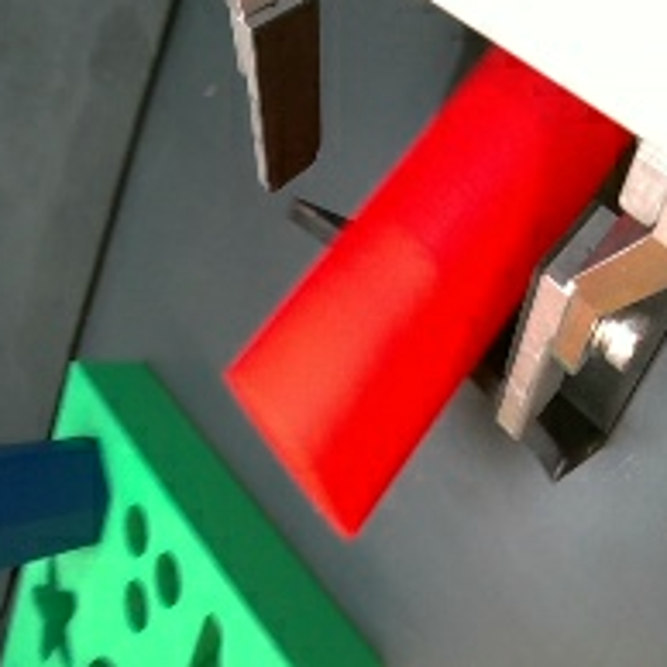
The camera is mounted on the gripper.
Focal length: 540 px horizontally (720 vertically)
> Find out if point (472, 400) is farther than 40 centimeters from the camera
no
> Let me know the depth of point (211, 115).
From the look of it, point (211, 115) is 34.7 centimeters from the camera.
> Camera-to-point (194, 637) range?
Point (194, 637) sits 26.9 centimeters from the camera.
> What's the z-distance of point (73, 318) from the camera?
The depth at point (73, 318) is 41.7 centimeters.
